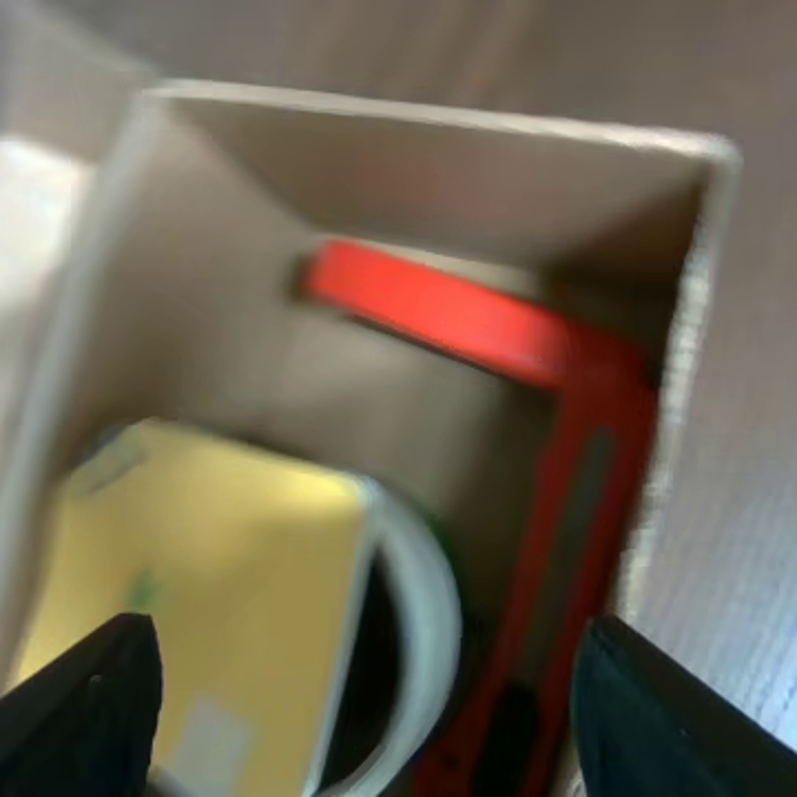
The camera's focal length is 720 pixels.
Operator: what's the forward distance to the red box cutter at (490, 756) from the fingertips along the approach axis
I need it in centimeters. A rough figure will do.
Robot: Approximately 7 centimetres
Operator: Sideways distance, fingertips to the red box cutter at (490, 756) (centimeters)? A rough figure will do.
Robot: Right 4 centimetres
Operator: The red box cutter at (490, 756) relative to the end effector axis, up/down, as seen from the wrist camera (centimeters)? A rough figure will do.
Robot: Down 11 centimetres
